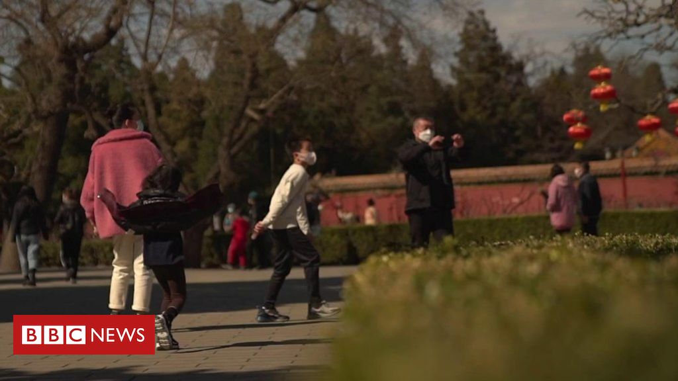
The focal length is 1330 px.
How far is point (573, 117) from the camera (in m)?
20.98
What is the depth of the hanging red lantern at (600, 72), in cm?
1928.1
